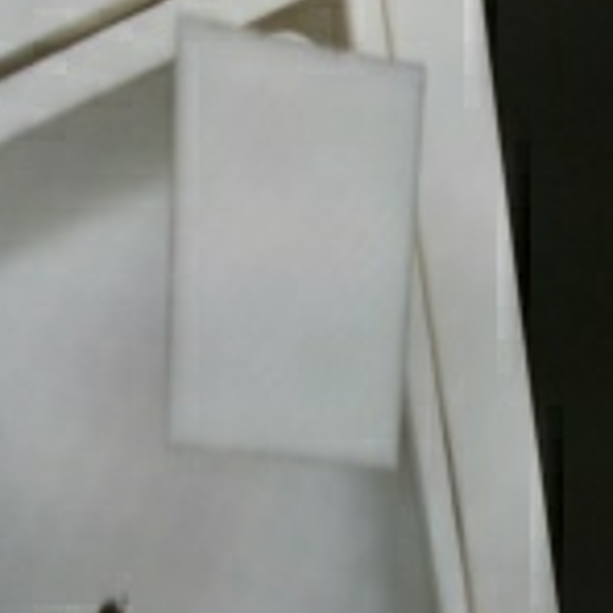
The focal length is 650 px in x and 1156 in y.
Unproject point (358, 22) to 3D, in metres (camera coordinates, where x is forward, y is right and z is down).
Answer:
(0.142, 0.011, -0.035)

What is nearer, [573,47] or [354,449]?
[354,449]

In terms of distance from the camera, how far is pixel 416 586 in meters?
0.185

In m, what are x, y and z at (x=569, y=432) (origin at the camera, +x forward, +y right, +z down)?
(0.187, 0.078, 0.021)

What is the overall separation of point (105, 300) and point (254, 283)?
98mm

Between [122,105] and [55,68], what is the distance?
0.027 m

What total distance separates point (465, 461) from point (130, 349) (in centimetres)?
8.7

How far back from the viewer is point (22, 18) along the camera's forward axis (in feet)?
0.454

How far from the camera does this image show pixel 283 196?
3.29 inches

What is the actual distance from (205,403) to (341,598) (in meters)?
0.108

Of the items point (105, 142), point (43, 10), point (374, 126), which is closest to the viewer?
point (374, 126)

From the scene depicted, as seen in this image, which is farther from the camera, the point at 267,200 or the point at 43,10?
the point at 43,10

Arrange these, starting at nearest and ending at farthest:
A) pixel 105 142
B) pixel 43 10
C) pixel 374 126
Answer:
pixel 374 126 → pixel 43 10 → pixel 105 142

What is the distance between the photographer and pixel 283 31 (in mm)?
148

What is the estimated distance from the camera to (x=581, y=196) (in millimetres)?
179

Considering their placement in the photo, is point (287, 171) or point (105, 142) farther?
point (105, 142)

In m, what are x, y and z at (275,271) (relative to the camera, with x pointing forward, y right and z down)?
(0.085, -0.004, -0.003)

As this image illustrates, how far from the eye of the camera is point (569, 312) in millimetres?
183

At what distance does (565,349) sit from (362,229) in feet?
0.399

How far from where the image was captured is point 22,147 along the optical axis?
0.167 m

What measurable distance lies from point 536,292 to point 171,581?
111 mm

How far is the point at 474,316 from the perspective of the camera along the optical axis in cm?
15.0

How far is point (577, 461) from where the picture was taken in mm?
189
